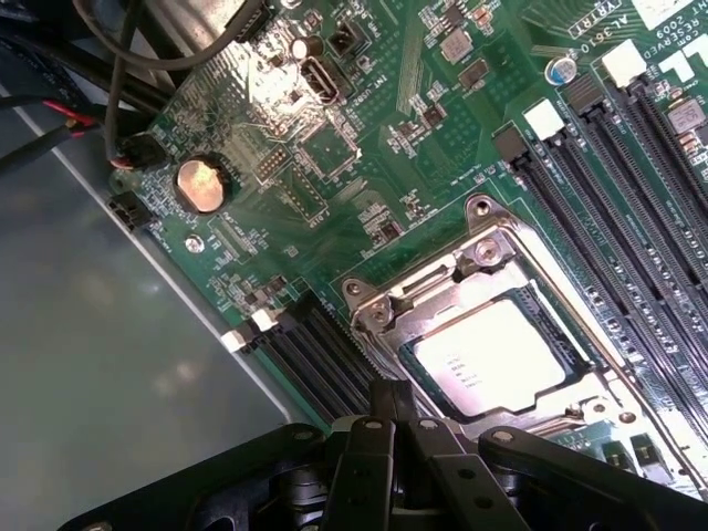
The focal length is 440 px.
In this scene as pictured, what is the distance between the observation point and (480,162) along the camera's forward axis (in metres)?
0.135

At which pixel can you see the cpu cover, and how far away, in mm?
[437, 285], 150 mm

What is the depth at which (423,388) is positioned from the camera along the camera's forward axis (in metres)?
0.174

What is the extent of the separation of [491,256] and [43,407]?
0.474 ft

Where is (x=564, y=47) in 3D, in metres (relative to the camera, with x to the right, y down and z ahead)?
(0.057, -0.060, 0.116)

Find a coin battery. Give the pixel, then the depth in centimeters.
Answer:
(201, 184), 16.2 centimeters

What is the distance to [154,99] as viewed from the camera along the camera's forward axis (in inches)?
6.62

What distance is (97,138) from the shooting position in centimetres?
18.4

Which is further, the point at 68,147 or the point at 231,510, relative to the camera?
the point at 68,147

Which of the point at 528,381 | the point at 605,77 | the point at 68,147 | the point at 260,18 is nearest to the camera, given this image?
the point at 605,77

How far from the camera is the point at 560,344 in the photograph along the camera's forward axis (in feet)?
0.479

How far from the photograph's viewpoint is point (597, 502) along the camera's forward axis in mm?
80

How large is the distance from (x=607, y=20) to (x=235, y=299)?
159 mm

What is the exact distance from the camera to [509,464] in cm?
9.6

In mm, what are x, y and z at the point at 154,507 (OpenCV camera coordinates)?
(-36, 42, 77)

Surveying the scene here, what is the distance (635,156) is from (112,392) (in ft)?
0.579

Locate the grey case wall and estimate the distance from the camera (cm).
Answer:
[101,377], 14.5 cm

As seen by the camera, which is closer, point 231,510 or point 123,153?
point 231,510

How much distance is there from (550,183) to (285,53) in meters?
0.091

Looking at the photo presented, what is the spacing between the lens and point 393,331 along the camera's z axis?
16.1 centimetres
